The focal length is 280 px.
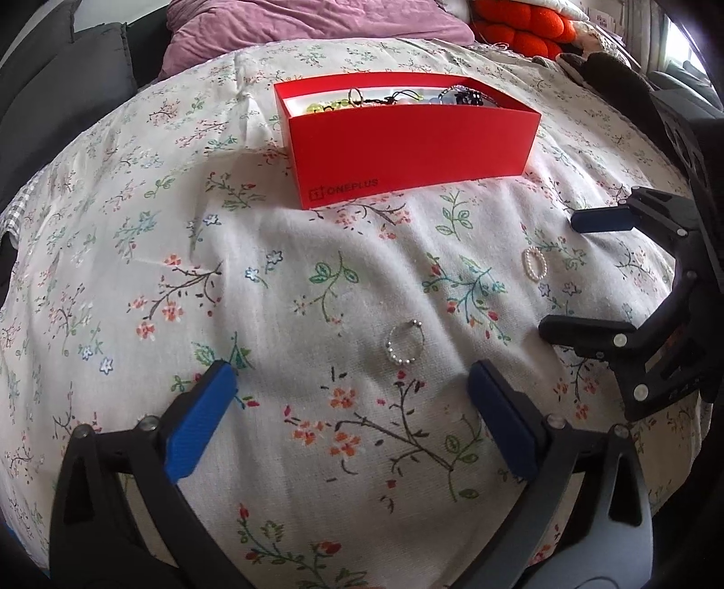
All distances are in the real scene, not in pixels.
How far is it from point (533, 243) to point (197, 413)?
0.187 metres

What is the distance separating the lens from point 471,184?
16.6cm

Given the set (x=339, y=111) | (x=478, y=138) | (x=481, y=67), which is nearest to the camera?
(x=339, y=111)

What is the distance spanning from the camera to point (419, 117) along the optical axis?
126mm

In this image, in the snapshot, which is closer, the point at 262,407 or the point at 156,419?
the point at 156,419

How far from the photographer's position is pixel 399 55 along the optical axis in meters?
0.327

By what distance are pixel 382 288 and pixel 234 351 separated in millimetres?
70

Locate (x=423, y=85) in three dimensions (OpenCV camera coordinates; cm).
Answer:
(6.2, -17.0, 18.6)

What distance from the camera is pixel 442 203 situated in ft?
0.505

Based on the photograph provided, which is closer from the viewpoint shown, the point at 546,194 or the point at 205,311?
the point at 205,311

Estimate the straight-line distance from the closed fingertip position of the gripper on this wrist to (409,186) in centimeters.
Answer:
10.7

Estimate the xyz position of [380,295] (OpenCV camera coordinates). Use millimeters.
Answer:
(13, 5, 121)

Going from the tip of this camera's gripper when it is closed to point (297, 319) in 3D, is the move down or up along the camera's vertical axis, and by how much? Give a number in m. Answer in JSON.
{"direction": "up", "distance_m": 0.020}

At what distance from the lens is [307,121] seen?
0.370 ft

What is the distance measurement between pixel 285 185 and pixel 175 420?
0.148 metres

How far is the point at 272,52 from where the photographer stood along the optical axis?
0.314 metres

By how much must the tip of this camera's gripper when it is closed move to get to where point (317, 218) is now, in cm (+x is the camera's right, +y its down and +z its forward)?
(-1.7, -7.1, 1.5)

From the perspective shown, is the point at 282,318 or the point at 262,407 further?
the point at 282,318

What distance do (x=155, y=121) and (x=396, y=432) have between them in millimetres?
438

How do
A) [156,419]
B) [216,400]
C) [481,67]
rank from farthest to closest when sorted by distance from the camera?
[481,67]
[216,400]
[156,419]

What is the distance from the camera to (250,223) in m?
0.145

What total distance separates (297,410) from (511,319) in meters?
0.102

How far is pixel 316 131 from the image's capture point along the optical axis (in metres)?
0.118

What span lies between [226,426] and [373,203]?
13.2 centimetres

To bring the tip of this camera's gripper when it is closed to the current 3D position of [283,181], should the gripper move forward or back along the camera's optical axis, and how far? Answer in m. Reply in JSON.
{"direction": "forward", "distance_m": 0.040}

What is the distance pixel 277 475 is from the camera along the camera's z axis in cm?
7.9

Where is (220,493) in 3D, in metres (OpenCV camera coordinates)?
(-0.048, 0.076, 0.072)
